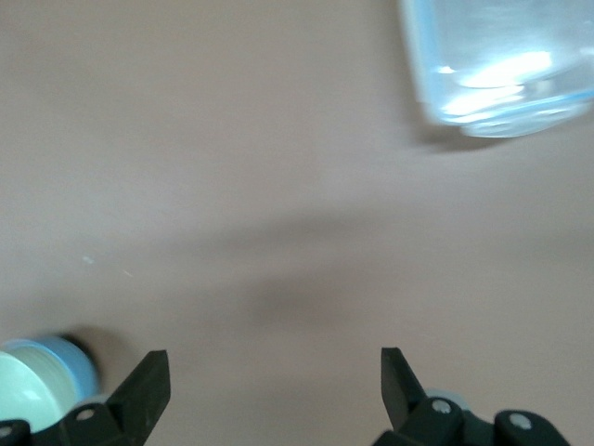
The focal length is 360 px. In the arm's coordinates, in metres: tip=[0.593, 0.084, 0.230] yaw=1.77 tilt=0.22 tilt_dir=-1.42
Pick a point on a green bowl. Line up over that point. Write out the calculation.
Green bowl: pixel (21, 396)
Spot straight below the gripper: (334, 256)
Gap right in the image ≈ -0.347 m
Gap up in the image ≈ -0.155 m
Image right, in the arm's axes = (cos(yaw), sin(yaw)) = (cos(1.77), sin(1.77)) = (-0.198, 0.980)
Image up, in the arm's axes = (-sin(yaw), cos(yaw)) = (-0.980, -0.198)
Move = gap right * image right + gap up * image up = -0.347 * (-0.198, 0.980) + (-0.155) * (-0.980, -0.198) = (0.221, -0.309) m
Goal = tip + move = (0.593, 0.084) + (0.221, -0.309) = (0.814, -0.225) m
Distance to move = sqrt(0.221^2 + (-0.309)^2) = 0.380 m
Lined up already (within 0.02 m)? 0.380 >= 0.02, so no
